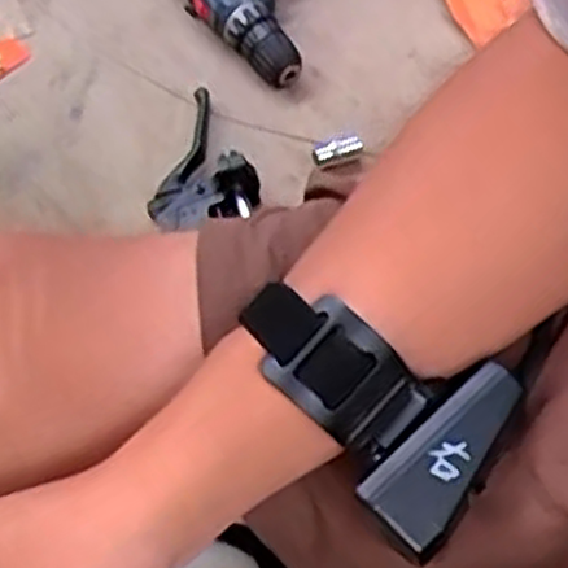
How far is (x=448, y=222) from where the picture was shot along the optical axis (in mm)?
321

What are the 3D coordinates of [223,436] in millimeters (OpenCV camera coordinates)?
(-20, 50, 307)

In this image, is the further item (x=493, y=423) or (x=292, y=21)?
(x=292, y=21)

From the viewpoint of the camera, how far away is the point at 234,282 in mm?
373

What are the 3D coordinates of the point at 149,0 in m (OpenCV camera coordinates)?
(-0.128, -0.266, 0.930)

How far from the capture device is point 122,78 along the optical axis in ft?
2.859

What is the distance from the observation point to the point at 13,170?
80.5cm

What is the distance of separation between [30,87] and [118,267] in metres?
0.524

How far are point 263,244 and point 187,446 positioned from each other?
0.108 metres

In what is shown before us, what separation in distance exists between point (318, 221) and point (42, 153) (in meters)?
0.480

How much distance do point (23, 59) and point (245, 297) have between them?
0.591 meters

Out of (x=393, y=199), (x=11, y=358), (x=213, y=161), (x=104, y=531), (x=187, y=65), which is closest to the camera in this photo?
(x=104, y=531)

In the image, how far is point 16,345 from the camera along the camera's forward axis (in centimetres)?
36.7

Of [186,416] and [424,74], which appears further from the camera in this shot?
[424,74]

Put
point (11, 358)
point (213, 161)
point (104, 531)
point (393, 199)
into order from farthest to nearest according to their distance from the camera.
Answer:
1. point (213, 161)
2. point (11, 358)
3. point (393, 199)
4. point (104, 531)

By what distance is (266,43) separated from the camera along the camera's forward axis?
84.8 centimetres

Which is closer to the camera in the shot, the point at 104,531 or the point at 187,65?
the point at 104,531

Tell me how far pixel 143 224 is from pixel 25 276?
16.48 inches

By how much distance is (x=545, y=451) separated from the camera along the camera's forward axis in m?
0.331

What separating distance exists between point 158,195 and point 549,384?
0.483m

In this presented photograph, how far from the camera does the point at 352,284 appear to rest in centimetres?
32.1

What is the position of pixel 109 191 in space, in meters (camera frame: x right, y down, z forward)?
(-0.146, -0.076, 0.802)

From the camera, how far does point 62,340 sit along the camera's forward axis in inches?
14.43
